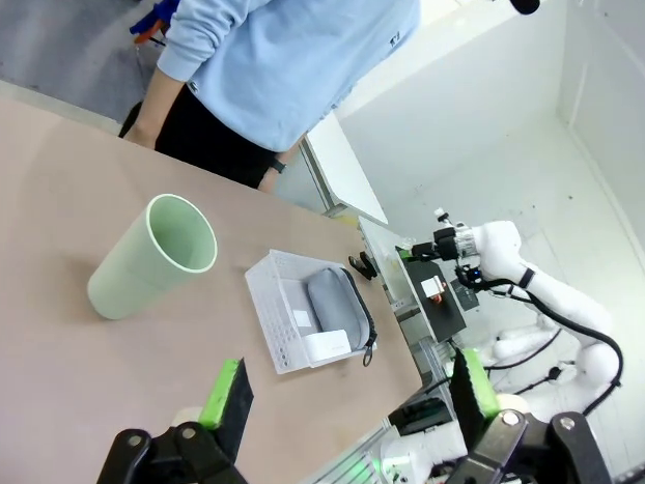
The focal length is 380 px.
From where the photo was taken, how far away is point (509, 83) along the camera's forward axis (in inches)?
94.88

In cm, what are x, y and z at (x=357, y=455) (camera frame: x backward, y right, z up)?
(-88.9, 9.3, -56.9)

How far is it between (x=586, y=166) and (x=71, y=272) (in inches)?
144.35

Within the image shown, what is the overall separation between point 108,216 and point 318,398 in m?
0.485

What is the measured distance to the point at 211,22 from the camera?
545mm

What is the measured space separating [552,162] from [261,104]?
3184 millimetres

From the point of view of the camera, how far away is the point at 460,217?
130.50 inches

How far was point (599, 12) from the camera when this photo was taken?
1685 millimetres

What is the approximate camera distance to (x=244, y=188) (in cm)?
81.5

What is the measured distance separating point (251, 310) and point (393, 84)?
183.6 cm

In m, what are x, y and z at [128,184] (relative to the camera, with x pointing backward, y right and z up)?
(-0.521, -0.299, 0.089)

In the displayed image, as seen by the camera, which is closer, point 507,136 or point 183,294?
point 183,294

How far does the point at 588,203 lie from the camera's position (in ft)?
8.859

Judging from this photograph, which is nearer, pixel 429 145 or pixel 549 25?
pixel 549 25

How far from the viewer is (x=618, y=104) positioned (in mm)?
2034

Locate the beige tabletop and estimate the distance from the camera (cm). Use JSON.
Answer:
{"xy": [53, 201], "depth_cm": 39.1}

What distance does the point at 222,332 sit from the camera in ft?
1.814

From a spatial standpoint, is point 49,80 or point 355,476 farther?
point 49,80
